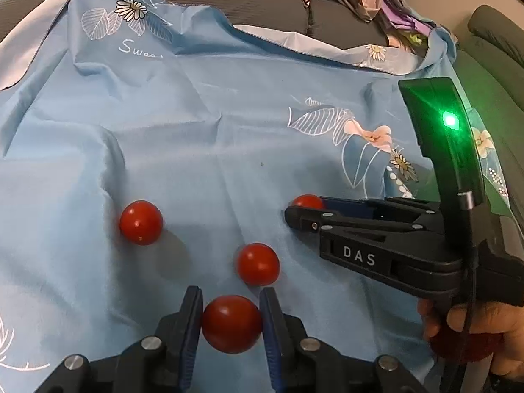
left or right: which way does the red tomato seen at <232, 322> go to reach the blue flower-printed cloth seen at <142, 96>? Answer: Left
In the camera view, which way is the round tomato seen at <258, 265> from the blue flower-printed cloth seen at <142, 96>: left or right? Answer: Right
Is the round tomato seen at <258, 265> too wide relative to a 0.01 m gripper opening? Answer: Yes
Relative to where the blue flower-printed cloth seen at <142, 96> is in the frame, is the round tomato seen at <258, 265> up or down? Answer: Down
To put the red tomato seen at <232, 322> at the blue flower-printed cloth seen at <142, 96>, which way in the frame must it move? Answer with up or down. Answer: Up
